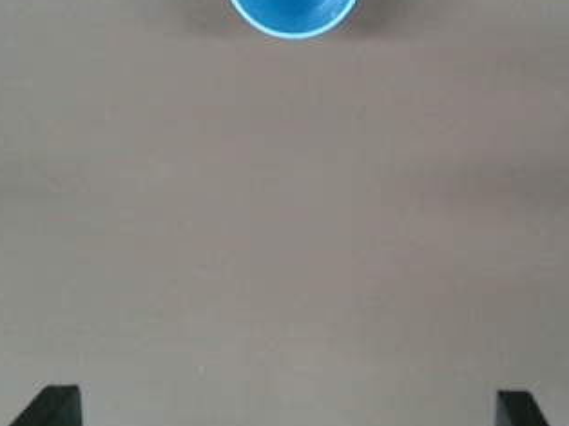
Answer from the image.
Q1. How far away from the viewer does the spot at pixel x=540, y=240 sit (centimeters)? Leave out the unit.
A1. 55.7

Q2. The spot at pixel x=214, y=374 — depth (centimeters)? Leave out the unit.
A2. 63.7

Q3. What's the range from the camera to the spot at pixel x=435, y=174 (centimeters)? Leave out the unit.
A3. 53.9

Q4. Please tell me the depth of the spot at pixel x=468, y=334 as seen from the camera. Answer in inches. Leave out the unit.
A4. 23.6

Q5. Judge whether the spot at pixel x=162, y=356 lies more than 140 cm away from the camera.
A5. no

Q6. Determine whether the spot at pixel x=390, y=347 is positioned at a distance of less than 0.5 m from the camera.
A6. no

